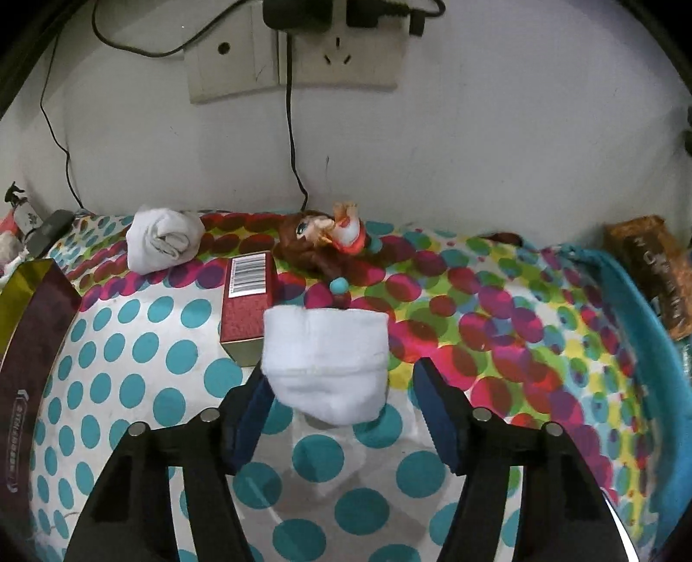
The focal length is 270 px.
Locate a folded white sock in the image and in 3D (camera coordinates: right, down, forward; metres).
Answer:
(325, 363), at (-0.007, 0.024, 0.089)

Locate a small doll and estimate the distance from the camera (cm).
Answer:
(329,238), 14.8 cm

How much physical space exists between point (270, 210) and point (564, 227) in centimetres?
29.3

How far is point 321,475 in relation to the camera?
10.2cm

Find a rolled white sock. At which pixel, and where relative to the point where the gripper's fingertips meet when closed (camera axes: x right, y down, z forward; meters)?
(164, 240), offset (-0.133, -0.075, 0.030)

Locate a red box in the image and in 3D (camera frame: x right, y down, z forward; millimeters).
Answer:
(249, 303), at (-49, 5, 131)

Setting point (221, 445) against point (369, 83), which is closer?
point (221, 445)

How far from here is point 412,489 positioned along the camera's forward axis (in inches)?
3.82

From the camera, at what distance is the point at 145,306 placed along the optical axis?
16.3 centimetres

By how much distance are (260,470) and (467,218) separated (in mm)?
240

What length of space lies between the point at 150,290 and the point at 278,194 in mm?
140

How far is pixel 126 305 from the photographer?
0.163 m

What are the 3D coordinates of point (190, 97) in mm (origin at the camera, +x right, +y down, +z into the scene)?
(-131, -166, 150)

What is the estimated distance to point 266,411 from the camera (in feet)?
0.302

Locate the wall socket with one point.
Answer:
[299, 65]

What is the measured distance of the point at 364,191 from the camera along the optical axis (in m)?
0.212

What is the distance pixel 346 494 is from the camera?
0.096 m

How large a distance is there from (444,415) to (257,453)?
90mm

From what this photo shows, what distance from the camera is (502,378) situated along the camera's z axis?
132 mm

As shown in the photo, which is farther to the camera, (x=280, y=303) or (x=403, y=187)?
(x=403, y=187)

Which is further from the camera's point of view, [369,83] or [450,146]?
[450,146]

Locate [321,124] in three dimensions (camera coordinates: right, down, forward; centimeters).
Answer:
(-1.8, -12.7, 17.1)

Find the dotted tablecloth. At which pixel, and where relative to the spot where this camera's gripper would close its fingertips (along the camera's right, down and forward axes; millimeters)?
(152,389), offset (-119, 22, -6)
